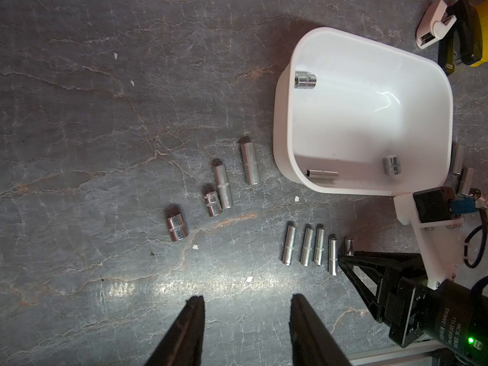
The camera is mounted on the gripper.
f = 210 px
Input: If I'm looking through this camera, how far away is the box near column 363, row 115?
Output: The box near column 363, row 115 appears at a camera distance of 32.0 centimetres.
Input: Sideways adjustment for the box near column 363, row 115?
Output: The left/right displacement of the box near column 363, row 115 relative to the tool tip is 17.6 centimetres right.
